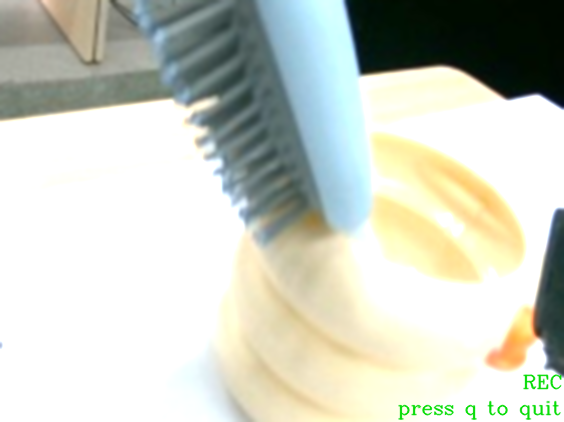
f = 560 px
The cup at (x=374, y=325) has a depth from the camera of 0.166 m.
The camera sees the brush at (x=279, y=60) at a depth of 0.116 m.
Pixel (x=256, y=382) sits 0.212 m from the camera.
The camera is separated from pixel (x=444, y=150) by 0.226 m.
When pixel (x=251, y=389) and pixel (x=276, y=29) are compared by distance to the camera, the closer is pixel (x=276, y=29).
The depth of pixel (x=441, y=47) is 1.296 m.
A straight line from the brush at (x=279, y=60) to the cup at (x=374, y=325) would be 0.086 m long.
